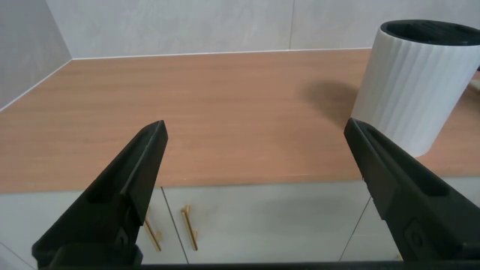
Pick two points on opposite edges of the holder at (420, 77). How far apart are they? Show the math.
Physical size ~ 15.0 cm
Endpoints: (372, 49), (458, 100)
Apparent size = sqrt((458 - 372)**2 + (100 - 49)**2) = 100 px
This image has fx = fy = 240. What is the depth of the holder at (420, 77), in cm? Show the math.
Distance = focal length * physical size / apparent size = 240 * 15.0 / 100 = 36.0 cm
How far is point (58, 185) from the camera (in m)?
0.397
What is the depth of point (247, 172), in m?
0.410
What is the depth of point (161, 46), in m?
0.859
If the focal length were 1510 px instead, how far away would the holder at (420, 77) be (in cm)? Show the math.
Distance = focal length * physical size / apparent size = 1510 * 15.0 / 100 = 226.5 cm
